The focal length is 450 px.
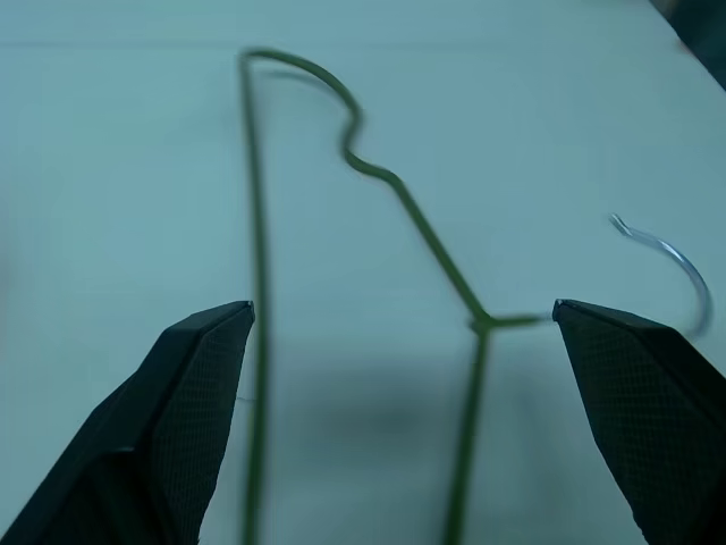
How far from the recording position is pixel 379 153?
192 millimetres

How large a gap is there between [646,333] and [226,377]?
0.074m

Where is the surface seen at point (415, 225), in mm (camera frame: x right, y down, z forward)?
(22, -18, 171)

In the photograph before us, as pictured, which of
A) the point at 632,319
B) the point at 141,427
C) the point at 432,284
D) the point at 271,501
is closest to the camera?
the point at 141,427

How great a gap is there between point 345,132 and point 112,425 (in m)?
0.166

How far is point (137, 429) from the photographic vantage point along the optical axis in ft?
0.190

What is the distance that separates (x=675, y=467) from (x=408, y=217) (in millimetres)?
123

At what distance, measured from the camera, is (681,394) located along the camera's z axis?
0.207 feet

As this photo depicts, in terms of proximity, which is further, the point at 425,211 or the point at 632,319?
the point at 425,211

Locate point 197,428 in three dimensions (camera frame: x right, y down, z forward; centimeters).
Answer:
(-2.5, 2.5, 7.0)

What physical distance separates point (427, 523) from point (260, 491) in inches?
1.71

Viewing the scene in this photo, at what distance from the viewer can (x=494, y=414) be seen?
0.430 feet

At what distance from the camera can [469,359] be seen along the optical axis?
0.465 feet

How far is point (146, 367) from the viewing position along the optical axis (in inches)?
2.69

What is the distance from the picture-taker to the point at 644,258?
0.170 metres

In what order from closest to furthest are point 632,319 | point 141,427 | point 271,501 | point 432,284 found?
point 141,427
point 632,319
point 271,501
point 432,284

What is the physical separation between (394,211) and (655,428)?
4.75 inches

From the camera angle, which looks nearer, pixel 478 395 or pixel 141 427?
pixel 141 427

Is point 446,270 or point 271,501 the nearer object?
point 271,501

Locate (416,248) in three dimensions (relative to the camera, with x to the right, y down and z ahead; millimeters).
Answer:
(22, -9, 165)

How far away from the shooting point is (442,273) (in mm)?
161

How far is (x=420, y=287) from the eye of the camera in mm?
154

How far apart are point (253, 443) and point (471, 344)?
73 millimetres
